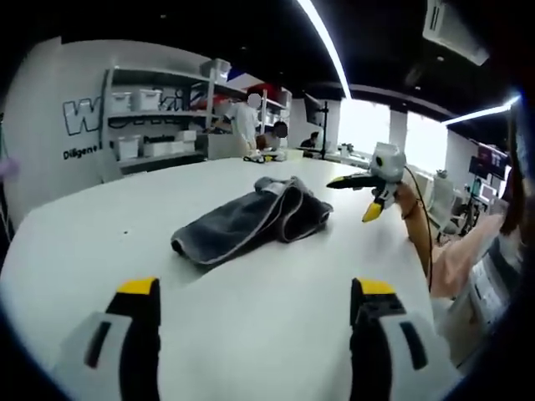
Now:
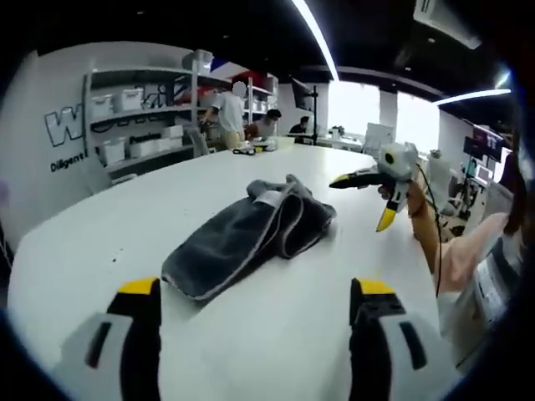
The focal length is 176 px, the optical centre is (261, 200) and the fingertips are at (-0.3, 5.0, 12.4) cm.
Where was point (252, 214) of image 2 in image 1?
[257, 201]
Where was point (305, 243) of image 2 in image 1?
[303, 232]
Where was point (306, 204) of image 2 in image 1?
[305, 197]
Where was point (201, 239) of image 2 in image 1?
[209, 220]
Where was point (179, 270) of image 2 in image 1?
[188, 239]
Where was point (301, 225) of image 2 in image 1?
[300, 213]
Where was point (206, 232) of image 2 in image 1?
[213, 215]
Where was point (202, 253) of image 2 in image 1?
[209, 229]
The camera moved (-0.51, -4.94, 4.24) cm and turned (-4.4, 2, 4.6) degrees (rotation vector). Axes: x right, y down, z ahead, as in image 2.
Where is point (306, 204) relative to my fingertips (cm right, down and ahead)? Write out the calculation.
In image 1: (305, 197)
Lens distortion: small
Without the rotation = (305, 197) rotated by (4.4, -2, -4.6) degrees = (298, 180)
Disparity in y = 180 - 204 = -24 px
Pixels from centre = 180 - 200 = -20 px
Depth = (focal length × move down - pixels from centre × move ahead) / disparity = (176 × (-4.94) - (-20) × 4.24) / (-24) = (-869.44 - (-84.8)) / (-24) = -784.64 / (-24) = 32.7 cm
Right of the camera = (x - centre x) × depth / focal length = (306 - 261) × 32.7 / 176 = 8.4 cm
Down from the camera = (y - centre y) × depth / focal length = (204 - 200) × 32.7 / 176 = 0.7 cm
From the fingertips = (right, down, depth) - fingertips = (8.4, 0.7, 32.7) - (-0.3, 5.0, 12.4) = (8.7, -4.3, 20.3) cm
Would the fingertips close on that exact spot? no
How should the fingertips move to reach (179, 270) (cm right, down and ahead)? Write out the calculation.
In image 1: (188, 239)
Lens distortion: too large to triangulate
Depth by eye ≈ 22.2 cm
Right of the camera ≈ -12.0 cm
Down from the camera ≈ 10.1 cm
From the fingertips = (right, down, depth) - fingertips = (-12.0, 10.1, 22.2) - (-0.3, 5.0, 12.4) = (-11.7, 5.1, 9.8) cm
Would the fingertips close on that exact spot? no
